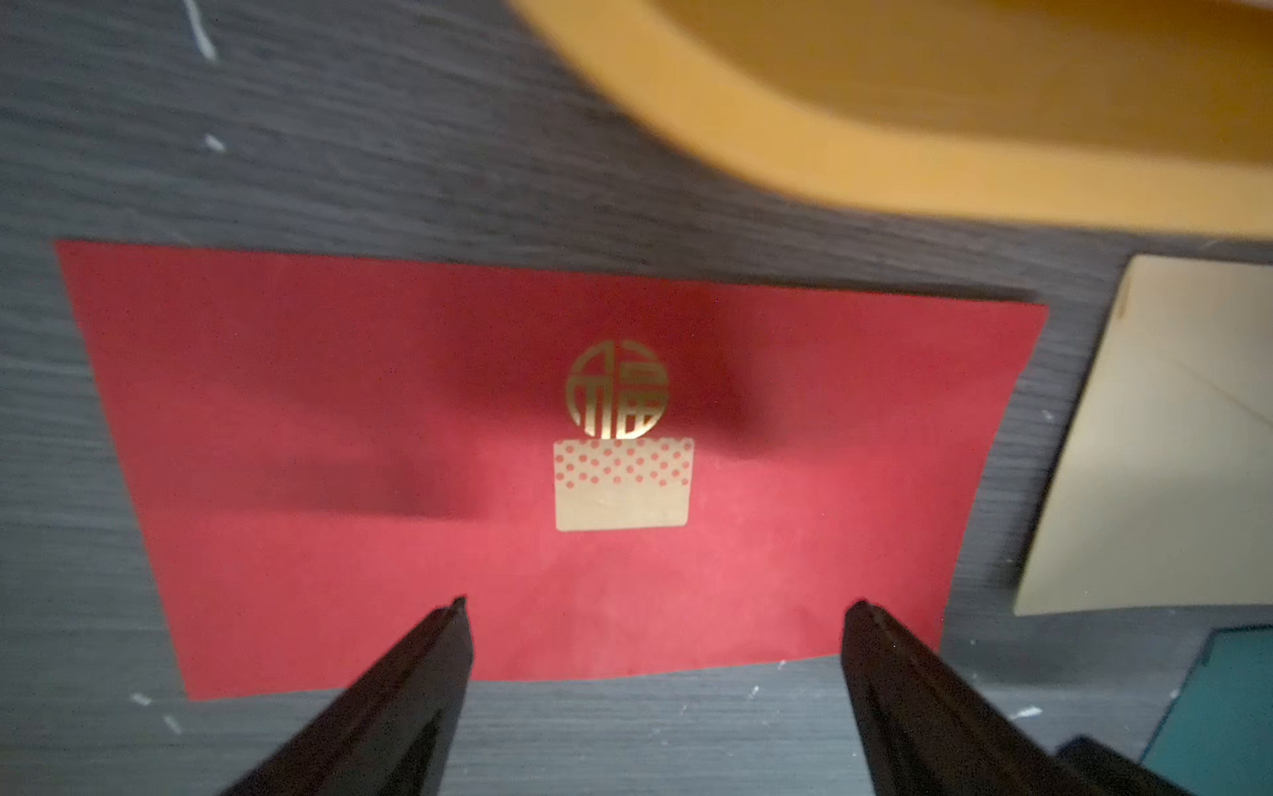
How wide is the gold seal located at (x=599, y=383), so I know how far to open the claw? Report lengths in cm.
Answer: 2.5 cm
